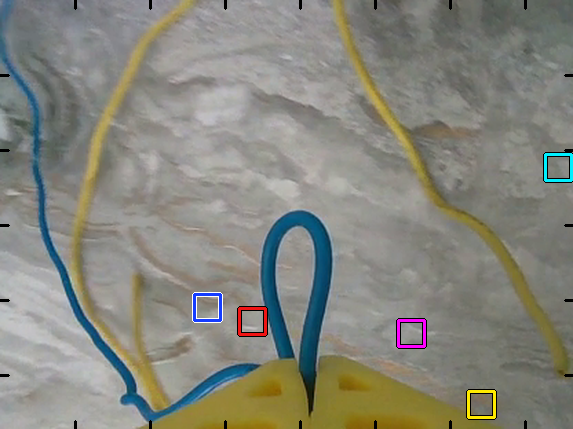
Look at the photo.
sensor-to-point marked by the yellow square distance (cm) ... 14.8
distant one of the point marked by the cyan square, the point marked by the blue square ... point marked by the blue square
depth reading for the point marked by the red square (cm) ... 18.5
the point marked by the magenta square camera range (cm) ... 15.9
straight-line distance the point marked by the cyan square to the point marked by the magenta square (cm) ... 6.3
